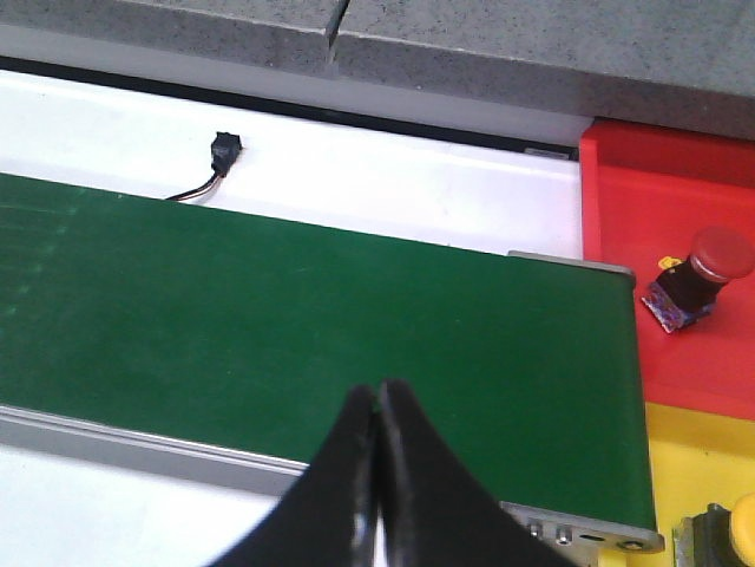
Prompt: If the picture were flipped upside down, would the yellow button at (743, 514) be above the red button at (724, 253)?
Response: Yes.

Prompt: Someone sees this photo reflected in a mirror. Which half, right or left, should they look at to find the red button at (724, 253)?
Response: Left.

